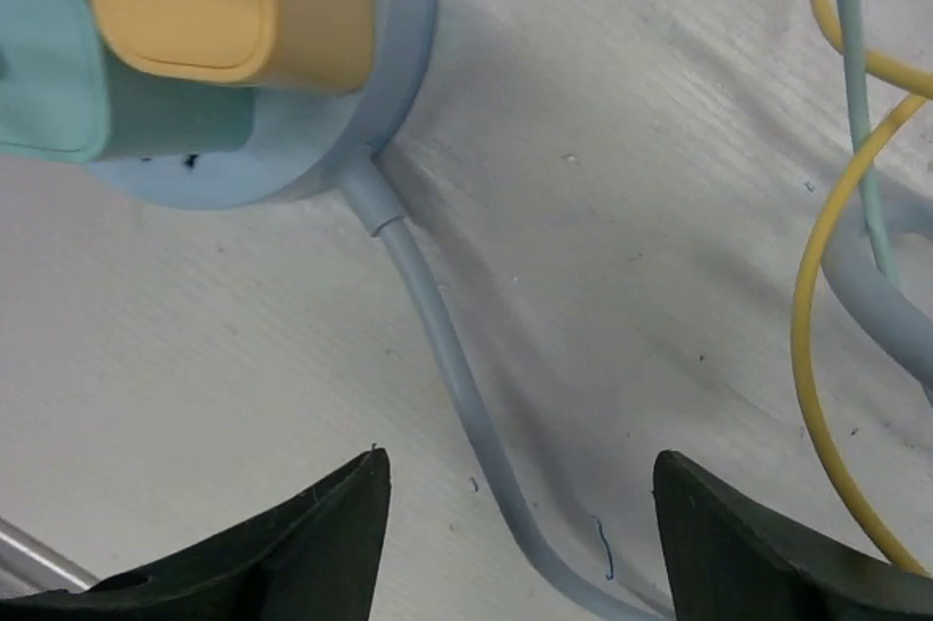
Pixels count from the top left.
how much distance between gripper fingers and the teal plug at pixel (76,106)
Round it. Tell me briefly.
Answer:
My estimate: 0.11 meters.
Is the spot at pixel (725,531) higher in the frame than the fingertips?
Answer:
No.
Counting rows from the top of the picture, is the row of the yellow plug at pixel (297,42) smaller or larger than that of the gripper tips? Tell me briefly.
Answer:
The row number is smaller for the yellow plug at pixel (297,42).
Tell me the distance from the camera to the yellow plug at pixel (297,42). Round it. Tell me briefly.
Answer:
Around 0.09 meters.
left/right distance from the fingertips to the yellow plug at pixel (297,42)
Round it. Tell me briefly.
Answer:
Just about 0.03 meters to the left.
